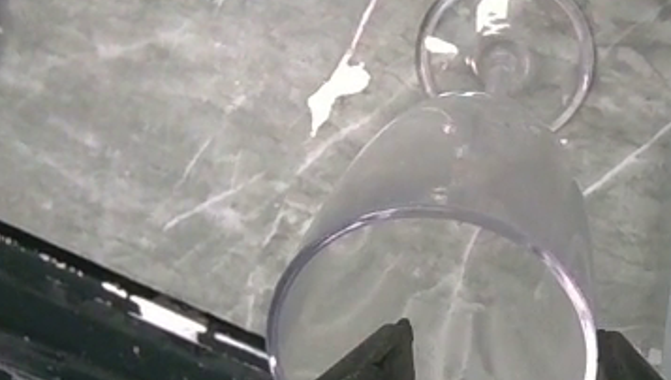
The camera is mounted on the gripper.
[INFO] estimated depth of the point at x=429, y=6: 32 centimeters
[INFO] estimated depth of the point at x=566, y=147: 33 centimeters
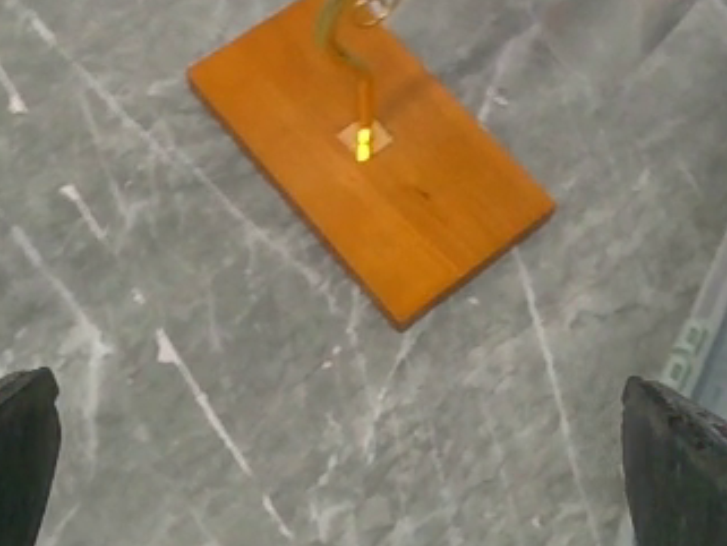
[INFO] estimated depth of the point at x=288, y=207: 60 centimeters
[INFO] estimated depth of the point at x=16, y=297: 57 centimeters
